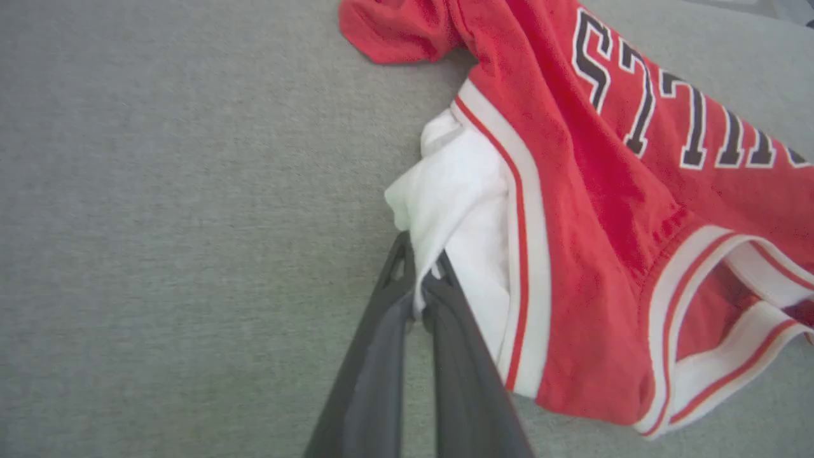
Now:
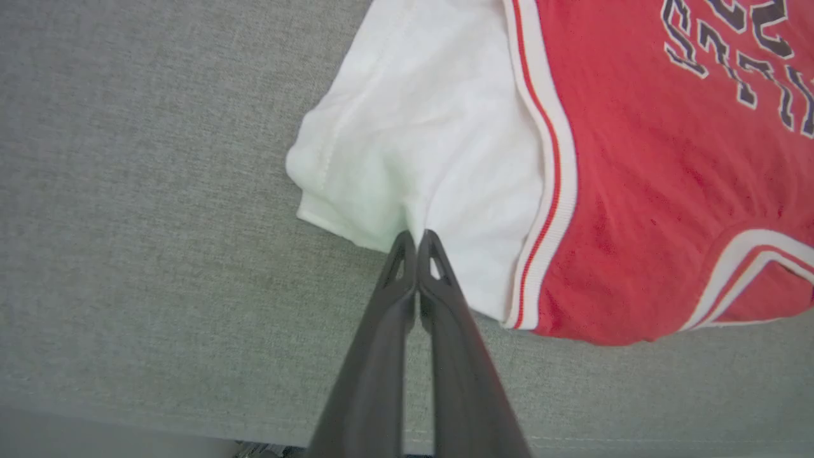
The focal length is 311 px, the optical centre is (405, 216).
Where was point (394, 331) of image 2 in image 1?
on the gripper
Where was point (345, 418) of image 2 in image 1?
on the gripper
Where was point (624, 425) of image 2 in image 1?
out of view
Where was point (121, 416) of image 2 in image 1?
out of view
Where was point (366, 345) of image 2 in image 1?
on the gripper
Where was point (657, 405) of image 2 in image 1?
out of view
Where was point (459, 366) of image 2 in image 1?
on the gripper
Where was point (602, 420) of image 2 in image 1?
out of view
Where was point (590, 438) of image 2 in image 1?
out of view
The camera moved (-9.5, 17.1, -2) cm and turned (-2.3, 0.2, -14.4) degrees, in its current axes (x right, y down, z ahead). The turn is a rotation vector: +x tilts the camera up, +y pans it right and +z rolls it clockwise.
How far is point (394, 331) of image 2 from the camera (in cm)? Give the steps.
In image 1: it moves with the camera, so can't triangulate
Estimated depth ≈ 7.0 cm
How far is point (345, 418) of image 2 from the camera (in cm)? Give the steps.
In image 1: it moves with the camera, so can't triangulate
Estimated depth ≈ 5.1 cm
